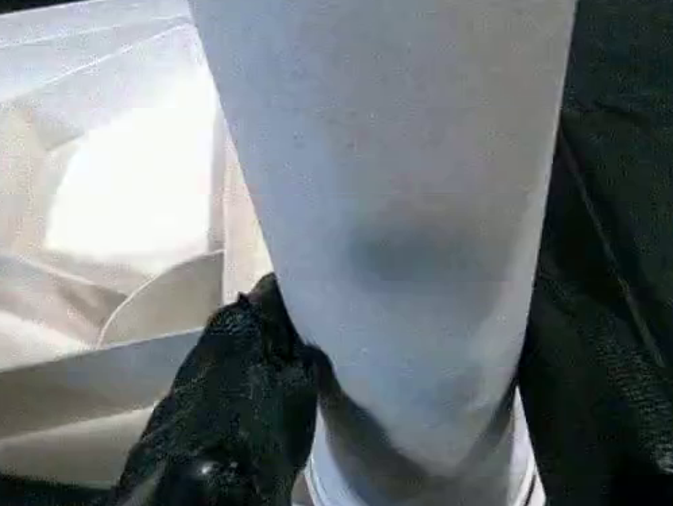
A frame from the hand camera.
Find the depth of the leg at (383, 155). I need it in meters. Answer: 0.051 m from the camera.
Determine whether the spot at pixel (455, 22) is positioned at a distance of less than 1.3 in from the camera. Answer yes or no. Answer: no
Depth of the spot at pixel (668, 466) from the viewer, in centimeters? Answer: About 5.4 cm.
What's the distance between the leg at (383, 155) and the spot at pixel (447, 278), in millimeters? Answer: Just about 19 mm.
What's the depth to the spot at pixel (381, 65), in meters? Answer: Around 0.045 m.
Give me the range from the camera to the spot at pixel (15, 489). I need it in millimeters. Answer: Looks like 196 mm.
